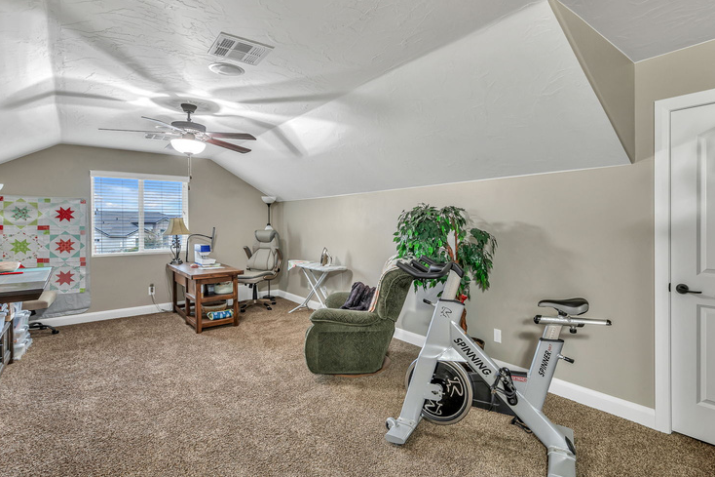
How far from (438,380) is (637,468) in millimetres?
1129

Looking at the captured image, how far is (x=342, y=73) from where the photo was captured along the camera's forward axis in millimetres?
2601

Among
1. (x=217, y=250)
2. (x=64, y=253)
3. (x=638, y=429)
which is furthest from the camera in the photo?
(x=217, y=250)

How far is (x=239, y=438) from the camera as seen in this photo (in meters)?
2.47

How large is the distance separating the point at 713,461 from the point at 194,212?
630 cm

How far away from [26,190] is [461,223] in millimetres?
5328

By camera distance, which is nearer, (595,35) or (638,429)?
(595,35)

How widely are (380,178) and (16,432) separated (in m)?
3.42

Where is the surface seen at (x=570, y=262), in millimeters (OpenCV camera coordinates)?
(1614, 177, 2678)

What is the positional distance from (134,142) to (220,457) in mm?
4305

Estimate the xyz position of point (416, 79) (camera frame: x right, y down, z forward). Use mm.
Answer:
(428, -1116, 2534)

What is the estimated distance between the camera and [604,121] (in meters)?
2.14

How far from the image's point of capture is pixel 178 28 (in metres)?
2.06

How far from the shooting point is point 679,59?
2063 mm

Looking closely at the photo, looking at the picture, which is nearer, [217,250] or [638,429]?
[638,429]

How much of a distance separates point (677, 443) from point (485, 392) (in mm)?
1166

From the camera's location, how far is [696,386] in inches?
83.0

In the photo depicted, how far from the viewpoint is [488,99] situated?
244cm

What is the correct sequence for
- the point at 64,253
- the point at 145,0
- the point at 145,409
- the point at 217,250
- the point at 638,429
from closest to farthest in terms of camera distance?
the point at 145,0
the point at 638,429
the point at 145,409
the point at 64,253
the point at 217,250

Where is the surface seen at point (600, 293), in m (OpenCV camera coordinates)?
(1.73, 0.38, 2.50)

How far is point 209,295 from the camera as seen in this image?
4.99m

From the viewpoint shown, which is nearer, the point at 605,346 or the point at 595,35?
the point at 595,35

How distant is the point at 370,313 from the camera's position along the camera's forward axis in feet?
10.4
